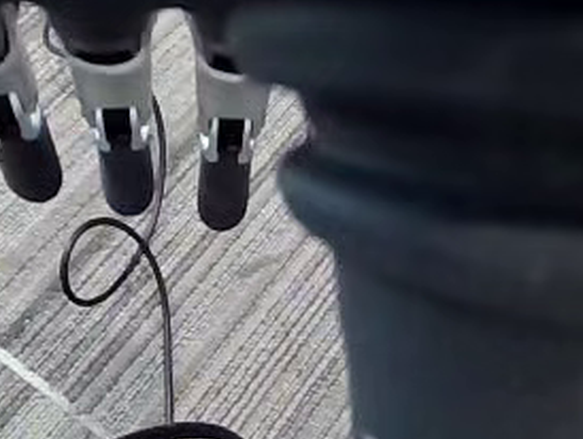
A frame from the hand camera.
- Looking at this photo, what's the depth of point (228, 316)?
- 52.0 cm, roughly.
- distance camera point (277, 126)
- Approximately 61.2 cm.
- I'd like the distance from the camera to point (128, 342).
- Close to 49.8 cm.
- Can you measure point (235, 47) to point (128, 342)?
- About 46.4 cm apart.
- the depth at point (290, 386)?
- 50.2 cm or so.
- dist point (228, 316) to point (77, 299)?
- Around 12.4 cm.
- Does point (235, 47) fall at a range of less than 15 cm from the camera? True or false?
- true
- depth of point (77, 299)
- Around 50.6 cm.
